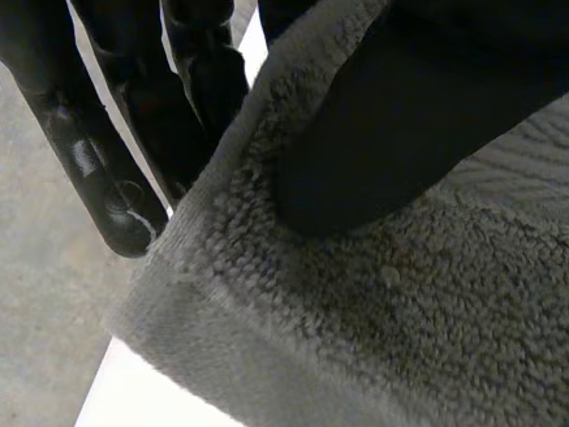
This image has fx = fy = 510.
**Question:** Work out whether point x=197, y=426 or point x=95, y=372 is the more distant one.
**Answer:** Point x=95, y=372.

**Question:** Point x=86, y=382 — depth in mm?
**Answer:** Roughly 485 millimeters.

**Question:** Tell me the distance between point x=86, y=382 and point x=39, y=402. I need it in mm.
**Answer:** Roughly 45 millimeters.

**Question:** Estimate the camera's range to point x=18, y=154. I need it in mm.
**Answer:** Roughly 449 millimeters.

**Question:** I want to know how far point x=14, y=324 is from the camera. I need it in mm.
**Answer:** Roughly 453 millimeters.

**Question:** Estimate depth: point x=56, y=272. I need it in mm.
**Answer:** Roughly 468 millimeters.

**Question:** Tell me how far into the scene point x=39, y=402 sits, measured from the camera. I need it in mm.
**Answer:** Roughly 466 millimeters.

